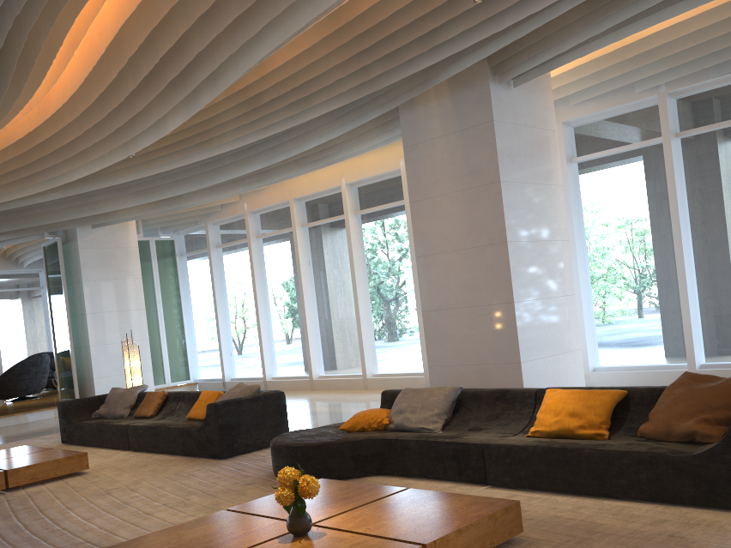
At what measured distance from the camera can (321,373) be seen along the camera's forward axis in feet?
45.5

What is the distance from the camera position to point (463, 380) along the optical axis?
8264 millimetres

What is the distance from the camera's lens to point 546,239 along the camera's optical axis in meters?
8.35

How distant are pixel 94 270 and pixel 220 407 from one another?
27.0 feet

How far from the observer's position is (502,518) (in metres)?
3.90

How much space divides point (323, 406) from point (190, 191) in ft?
14.8

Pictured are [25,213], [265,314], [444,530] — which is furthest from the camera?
[265,314]

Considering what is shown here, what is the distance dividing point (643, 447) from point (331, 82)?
486 cm

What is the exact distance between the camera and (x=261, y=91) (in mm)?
8384

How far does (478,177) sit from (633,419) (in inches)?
141

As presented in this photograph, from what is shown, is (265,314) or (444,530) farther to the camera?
(265,314)

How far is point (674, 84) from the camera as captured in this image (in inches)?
354

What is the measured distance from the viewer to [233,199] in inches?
591

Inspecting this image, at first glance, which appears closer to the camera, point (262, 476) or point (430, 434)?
point (430, 434)

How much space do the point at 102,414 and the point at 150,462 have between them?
2.41 meters

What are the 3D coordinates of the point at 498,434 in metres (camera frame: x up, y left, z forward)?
(-1.20, -0.99, 5.62)

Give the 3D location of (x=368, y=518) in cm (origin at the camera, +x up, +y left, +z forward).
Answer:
(-131, -2, 401)

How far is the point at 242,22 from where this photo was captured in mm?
6211

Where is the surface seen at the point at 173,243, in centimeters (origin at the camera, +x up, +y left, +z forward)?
(66, 416, 1660)

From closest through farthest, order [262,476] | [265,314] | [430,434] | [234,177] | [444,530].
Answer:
[444,530] < [430,434] < [262,476] < [234,177] < [265,314]

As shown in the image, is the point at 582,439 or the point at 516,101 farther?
the point at 516,101

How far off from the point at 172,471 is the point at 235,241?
860cm

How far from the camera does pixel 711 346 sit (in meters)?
9.00
